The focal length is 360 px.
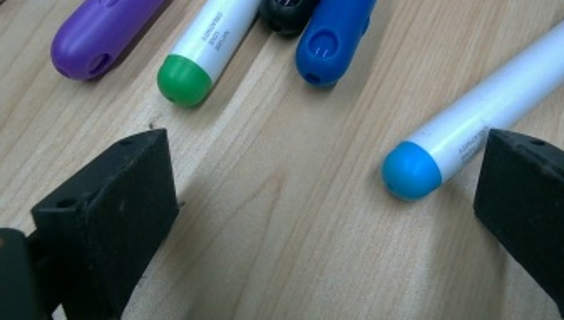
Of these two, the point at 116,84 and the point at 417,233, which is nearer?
the point at 417,233

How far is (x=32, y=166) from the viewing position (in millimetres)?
107

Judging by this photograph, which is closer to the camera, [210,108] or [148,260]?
[148,260]

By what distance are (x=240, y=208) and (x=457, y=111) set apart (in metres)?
0.06

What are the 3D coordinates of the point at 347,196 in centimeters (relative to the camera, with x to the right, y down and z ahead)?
(1.8, 1.0, 10.0)

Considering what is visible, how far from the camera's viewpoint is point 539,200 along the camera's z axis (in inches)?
2.69

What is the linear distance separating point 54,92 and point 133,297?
0.07 m

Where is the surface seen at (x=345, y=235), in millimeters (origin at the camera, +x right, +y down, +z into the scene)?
(17, 20, 96)

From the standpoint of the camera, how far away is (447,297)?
89 mm

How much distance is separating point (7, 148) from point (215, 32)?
0.229 ft

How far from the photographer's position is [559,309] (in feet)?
0.21

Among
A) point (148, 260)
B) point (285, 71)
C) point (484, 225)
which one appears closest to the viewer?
point (148, 260)

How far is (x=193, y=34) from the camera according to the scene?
106mm

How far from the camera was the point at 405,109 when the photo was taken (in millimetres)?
111

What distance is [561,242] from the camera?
0.06m

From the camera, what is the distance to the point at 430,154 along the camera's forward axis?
3.48 inches

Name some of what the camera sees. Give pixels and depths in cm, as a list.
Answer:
- light blue marker (512,91): 9.6 cm

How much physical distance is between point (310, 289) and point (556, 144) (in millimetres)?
84
